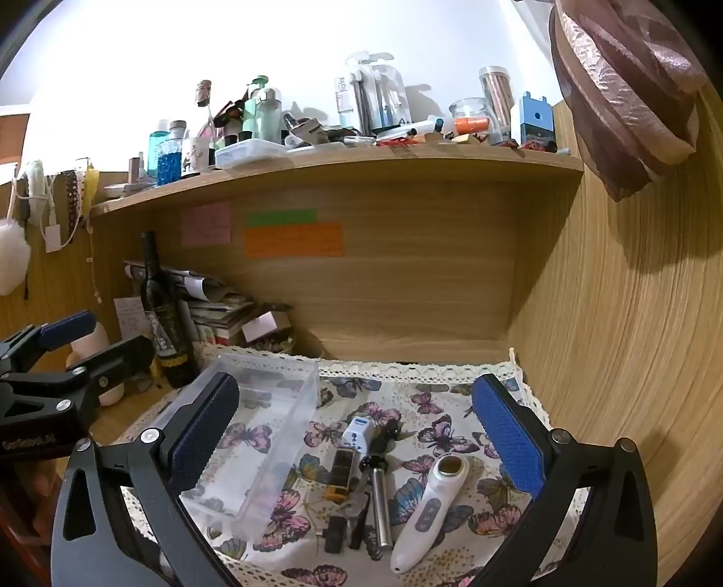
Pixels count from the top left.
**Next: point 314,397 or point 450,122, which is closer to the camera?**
Point 450,122.

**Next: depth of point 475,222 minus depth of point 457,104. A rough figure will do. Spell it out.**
Fifteen centimetres.

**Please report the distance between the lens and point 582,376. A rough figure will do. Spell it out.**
Twenty-two centimetres.

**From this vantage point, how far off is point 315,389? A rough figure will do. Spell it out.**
Thirty-eight centimetres.

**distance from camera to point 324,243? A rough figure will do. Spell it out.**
Fifty-one centimetres.

